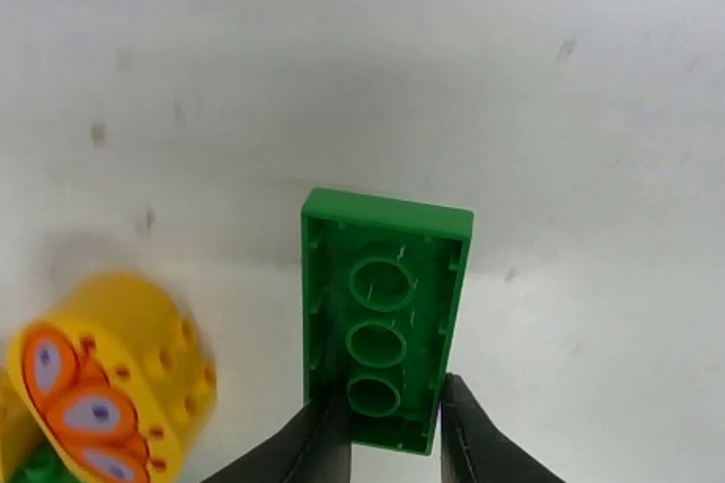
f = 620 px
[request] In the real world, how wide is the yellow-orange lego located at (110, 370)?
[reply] ~2.1 in
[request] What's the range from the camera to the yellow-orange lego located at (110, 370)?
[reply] ~6.7 in
